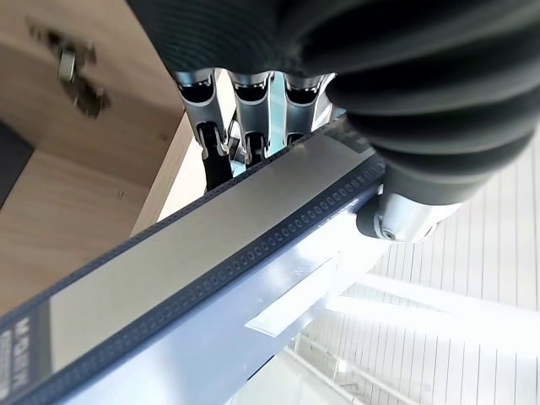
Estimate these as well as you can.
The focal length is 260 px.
<question>I need to know which is nearer the camera, the spot at (19, 296) or the spot at (362, 222).</question>
<answer>the spot at (362, 222)</answer>
<question>I need to know which is nearer the camera, the spot at (20, 38) or the spot at (170, 19).</question>
<answer>the spot at (170, 19)</answer>
<question>I need to know which is nearer the camera, the spot at (262, 126) or the spot at (134, 318).</question>
<answer>the spot at (134, 318)</answer>
<question>how far is it the spot at (134, 318) to the spot at (19, 296)</question>
<answer>575 millimeters</answer>
<question>How far away from the viewer does the spot at (243, 210) sit?</question>
<answer>91 millimeters</answer>
<question>Can you measure the spot at (20, 38) to the spot at (362, 222)?</question>
<answer>346 millimeters</answer>
